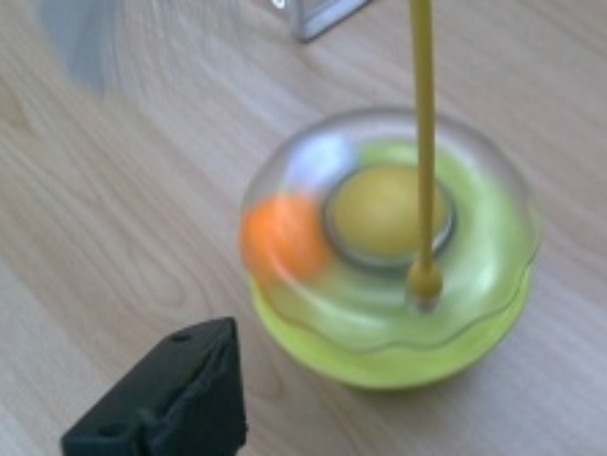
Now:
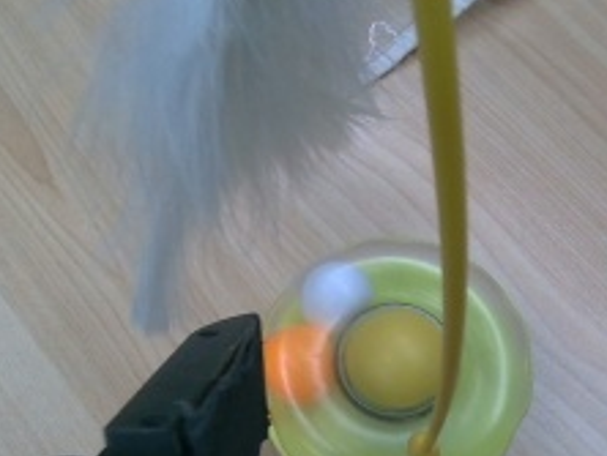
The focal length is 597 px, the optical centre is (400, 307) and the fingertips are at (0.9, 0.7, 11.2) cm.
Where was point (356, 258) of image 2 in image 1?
[339, 126]
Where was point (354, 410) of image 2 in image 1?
[348, 270]
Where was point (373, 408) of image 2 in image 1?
[368, 259]
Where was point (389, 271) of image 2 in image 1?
[375, 135]
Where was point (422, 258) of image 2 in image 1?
[409, 123]
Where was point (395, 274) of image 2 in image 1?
[381, 137]
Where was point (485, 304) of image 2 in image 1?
[476, 156]
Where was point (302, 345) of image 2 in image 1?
[286, 212]
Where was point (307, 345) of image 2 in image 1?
[292, 211]
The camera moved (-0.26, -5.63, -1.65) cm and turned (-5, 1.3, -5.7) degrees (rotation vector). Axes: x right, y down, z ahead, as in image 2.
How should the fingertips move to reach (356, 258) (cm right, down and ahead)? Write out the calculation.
Match in image 1: (339, 126)
Lens distortion: small
Corrected for the turn = (339, 126) rotated by (5, -1.3, 5.7) degrees = (345, 61)
Shift in y = 61 - 258 = -197 px
Pixels from centre = 61 - 307 = -246 px
Depth = (focal length × move down - pixels from centre × move ahead) / shift = (597 × (-5.63) - (-246) × (-1.65)) / (-197) = (-3361.11 - 405.9) / (-197) = -3767.01 / (-197) = 19.1 cm
Right of the camera = (x - centre x) × depth / focal length = (356 - 400) × 19.1 / 597 = -1.4 cm
Down from the camera = (y - centre y) × depth / focal length = (258 - 307) × 19.1 / 597 = -1.6 cm
Offset = (right, down, depth) - fingertips = (-1.4, -1.6, 19.1) - (0.9, 0.7, 11.2) = (-2.3, -2.3, 7.9) cm
Between the fingers? no
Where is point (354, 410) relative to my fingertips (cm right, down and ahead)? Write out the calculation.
Match in image 1: (348, 270)
Lens distortion: small
Corrected for the turn = (348, 270) rotated by (5, -1.3, 5.7) degrees = (340, 211)
Shift in y = 211 - 410 = -199 px
Pixels from centre = 211 - 307 = -96 px
Depth = (focal length × move down - pixels from centre × move ahead) / shift = (597 × (-5.63) - (-96) × (-1.65)) / (-199) = (-3361.11 - 158.4) / (-199) = -3519.51 / (-199) = 17.7 cm
Right of the camera = (x - centre x) × depth / focal length = (354 - 400) × 17.7 / 597 = -1.4 cm
Down from the camera = (y - centre y) × depth / focal length = (410 - 307) × 17.7 / 597 = 3.1 cm
Offset = (right, down, depth) - fingertips = (-1.4, 3.1, 17.7) - (0.9, 0.7, 11.2) = (-2.3, 2.4, 6.5) cm
Between the fingers? no
